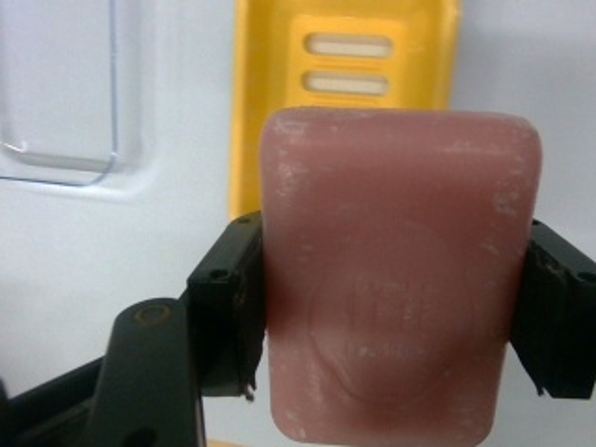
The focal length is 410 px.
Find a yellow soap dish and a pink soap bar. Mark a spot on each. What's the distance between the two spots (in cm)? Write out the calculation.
Yellow soap dish: at (332, 53), depth ≈ 19.3 cm
Pink soap bar: at (401, 187), depth ≈ 6.8 cm
Offset in the image plane ≈ 7.7 cm
Depth offset = 19.3 - 6.8 = 12.5 cm
Total distance = √(offset in the image plane² + depth offset²) = √(7.7² + 12.5²) = 14.7 cm
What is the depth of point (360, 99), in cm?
19.6
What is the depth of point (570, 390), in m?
0.075
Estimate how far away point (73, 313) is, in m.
0.251
